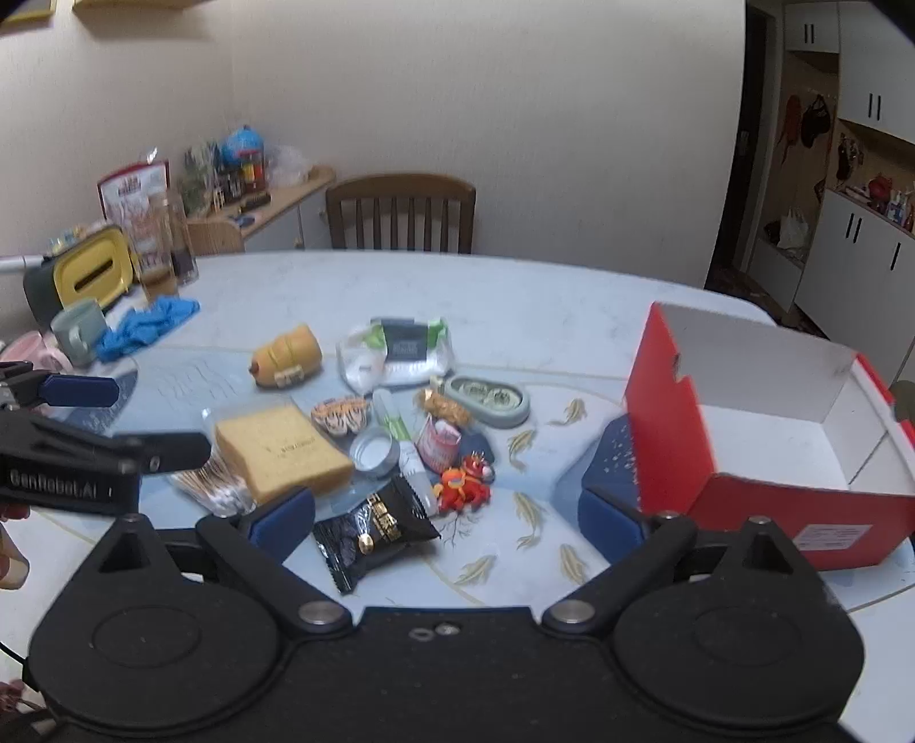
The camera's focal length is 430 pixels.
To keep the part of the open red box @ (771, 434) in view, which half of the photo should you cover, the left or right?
Left.
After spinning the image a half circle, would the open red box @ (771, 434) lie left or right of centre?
Left.
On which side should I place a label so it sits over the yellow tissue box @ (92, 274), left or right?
Left.
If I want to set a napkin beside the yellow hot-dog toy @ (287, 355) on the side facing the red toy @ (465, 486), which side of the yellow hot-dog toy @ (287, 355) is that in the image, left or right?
Right.
